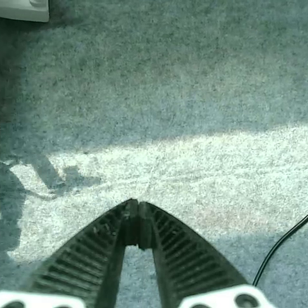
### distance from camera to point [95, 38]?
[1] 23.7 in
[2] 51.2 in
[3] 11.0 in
3

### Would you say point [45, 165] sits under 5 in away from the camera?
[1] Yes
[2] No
2

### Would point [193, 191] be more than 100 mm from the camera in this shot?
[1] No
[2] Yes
2

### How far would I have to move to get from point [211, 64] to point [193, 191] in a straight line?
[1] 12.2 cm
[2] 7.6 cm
1

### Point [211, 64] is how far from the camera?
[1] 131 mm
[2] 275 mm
2

